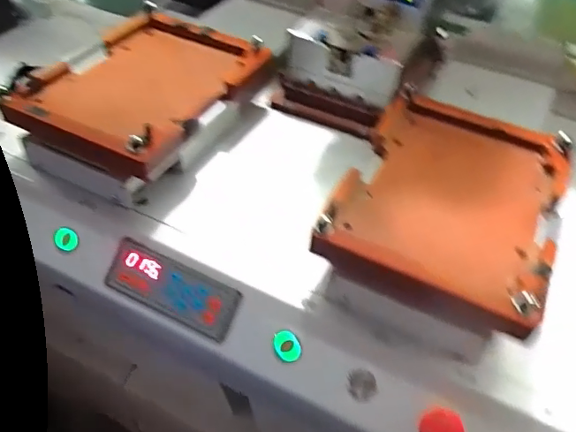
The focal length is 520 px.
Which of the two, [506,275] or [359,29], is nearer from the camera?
[506,275]

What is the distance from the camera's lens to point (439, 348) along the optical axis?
37.4 cm

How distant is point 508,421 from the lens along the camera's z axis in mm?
352

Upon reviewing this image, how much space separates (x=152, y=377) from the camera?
0.728m

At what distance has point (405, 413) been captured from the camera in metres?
0.366

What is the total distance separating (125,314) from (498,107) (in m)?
0.459

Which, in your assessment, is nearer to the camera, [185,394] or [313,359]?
[313,359]

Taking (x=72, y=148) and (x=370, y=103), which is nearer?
(x=72, y=148)

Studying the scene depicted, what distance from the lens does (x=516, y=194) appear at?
414mm

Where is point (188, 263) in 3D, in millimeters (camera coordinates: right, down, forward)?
(-81, 39, 418)

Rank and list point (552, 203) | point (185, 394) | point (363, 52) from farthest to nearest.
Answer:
point (185, 394), point (363, 52), point (552, 203)

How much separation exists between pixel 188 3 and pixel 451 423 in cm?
65.5

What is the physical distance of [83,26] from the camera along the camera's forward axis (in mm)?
911

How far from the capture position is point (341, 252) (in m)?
0.360

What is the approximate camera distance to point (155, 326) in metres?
0.418

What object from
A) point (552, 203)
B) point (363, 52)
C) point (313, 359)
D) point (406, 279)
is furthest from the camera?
point (363, 52)

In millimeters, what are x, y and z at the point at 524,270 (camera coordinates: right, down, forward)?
(163, 38, 359)

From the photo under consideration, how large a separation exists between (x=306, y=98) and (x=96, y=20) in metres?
0.557

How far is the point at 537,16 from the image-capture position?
1.469 m

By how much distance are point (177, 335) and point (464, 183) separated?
263 mm

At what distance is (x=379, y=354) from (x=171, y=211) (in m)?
0.211

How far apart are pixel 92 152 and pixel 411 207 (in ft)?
0.870

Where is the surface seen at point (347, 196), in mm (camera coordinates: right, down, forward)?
(47, -15, 406)
